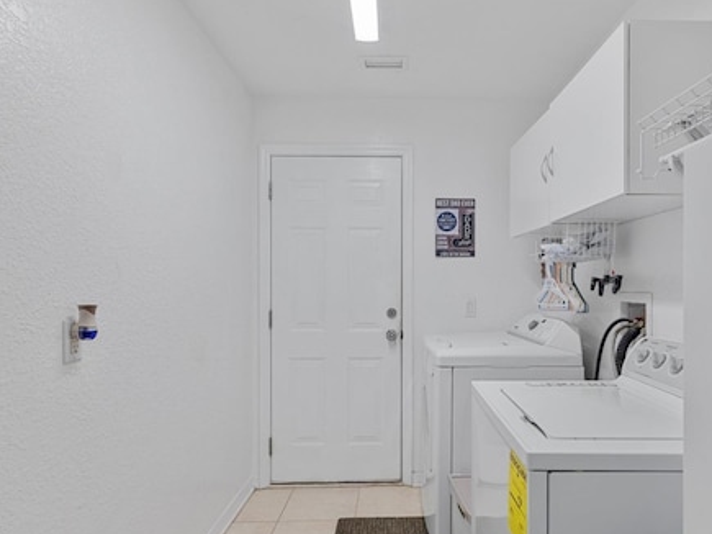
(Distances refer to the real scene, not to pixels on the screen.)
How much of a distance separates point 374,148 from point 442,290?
98cm

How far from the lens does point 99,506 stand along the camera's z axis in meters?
1.75

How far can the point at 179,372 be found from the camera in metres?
2.40

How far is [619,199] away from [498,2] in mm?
1158

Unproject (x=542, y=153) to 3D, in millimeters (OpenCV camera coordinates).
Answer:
(817, -496, 2463)

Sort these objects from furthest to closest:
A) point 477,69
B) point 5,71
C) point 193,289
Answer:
point 477,69 > point 193,289 > point 5,71

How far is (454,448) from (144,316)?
1.42m

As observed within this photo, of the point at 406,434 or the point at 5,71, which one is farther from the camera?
the point at 406,434

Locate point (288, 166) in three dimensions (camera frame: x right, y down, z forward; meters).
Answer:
(-0.41, -0.62, 3.63)

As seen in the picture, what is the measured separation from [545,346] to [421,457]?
99 cm

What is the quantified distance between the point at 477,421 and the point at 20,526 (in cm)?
122

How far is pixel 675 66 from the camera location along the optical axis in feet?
5.10

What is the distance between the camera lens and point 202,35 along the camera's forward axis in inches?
107

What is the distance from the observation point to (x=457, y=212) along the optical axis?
3.55 meters

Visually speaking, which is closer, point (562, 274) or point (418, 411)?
point (562, 274)

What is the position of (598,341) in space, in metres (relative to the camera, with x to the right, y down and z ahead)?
(1.19, 0.37, 2.74)

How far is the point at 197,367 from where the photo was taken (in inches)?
103

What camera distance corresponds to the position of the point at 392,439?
3.55 m

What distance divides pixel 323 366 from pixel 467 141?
1.66m

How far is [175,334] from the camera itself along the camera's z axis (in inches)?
93.3

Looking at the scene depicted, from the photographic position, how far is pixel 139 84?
2.07m

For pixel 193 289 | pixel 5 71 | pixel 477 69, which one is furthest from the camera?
pixel 477 69

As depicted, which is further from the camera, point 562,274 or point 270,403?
point 270,403
